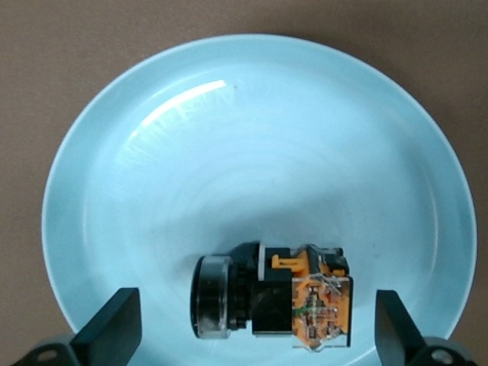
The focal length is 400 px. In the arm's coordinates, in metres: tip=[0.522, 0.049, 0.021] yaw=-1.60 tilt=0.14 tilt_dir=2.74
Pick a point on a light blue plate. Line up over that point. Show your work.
Light blue plate: at (259, 147)
Going straight down, the gripper lands at: (258, 311)
Gap right in the picture ≈ 0.000 m
Gap up in the picture ≈ 0.065 m
Picture right, in the arm's axes = (cos(yaw), sin(yaw)) = (cos(-1.60), sin(-1.60)) = (-0.029, -1.000)
Picture up, in the arm's axes = (-sin(yaw), cos(yaw)) = (1.000, -0.029)
Move = gap right × picture right + gap up × picture up = 0.000 × (-0.029, -1.000) + 0.065 × (1.000, -0.029) = (0.065, -0.002) m
New position = tip + move = (0.522, 0.049) + (0.065, -0.002) = (0.587, 0.047) m
Distance to move = √(0.065² + (-0.002)²) = 0.065 m
Lined up before the move (within 0.02 m)? 0.065 ≥ 0.02, so no
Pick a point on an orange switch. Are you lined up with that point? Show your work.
Orange switch: at (290, 306)
Going straight down, the gripper lands at: (258, 311)
Gap right in the picture ≈ 0.014 m
Gap up in the picture ≈ 0.004 m
Picture right, in the arm's axes = (cos(yaw), sin(yaw)) = (cos(-1.60), sin(-1.60)) = (-0.029, -1.000)
Picture up, in the arm's axes = (-sin(yaw), cos(yaw)) = (1.000, -0.029)
Move = gap right × picture right + gap up × picture up = 0.014 × (-0.029, -1.000) + 0.004 × (1.000, -0.029) = (0.004, -0.014) m
New position = tip + move = (0.522, 0.049) + (0.004, -0.014) = (0.526, 0.035) m
Distance to move = √(0.004² + (-0.014)²) = 0.015 m
Lined up (within 0.02 m)? 0.015 < 0.02, so yes
